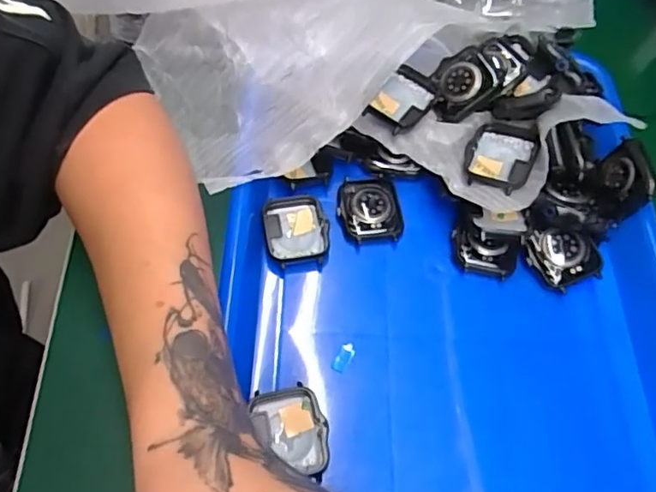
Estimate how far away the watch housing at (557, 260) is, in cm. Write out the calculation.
Endpoints: (523, 260), (602, 260)
True span ≈ 4.6 cm
Span in the image = 602 - 523 = 79 px
Focal length ≈ 560 px
Depth = focal length · true span / span in the image = 560 · 4.6 / 79 = 32.6 cm
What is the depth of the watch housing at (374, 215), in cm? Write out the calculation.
Endpoints: (371, 177), (371, 242)
True span ≈ 4.1 cm
Span in the image = 242 - 177 = 65 px
Depth = focal length · true span / span in the image = 560 · 4.1 / 65 = 35.3 cm
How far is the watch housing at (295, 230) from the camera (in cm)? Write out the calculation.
Endpoints: (295, 196), (295, 264)
True span ≈ 4.2 cm
Span in the image = 264 - 196 = 68 px
Depth = focal length · true span / span in the image = 560 · 4.2 / 68 = 34.6 cm
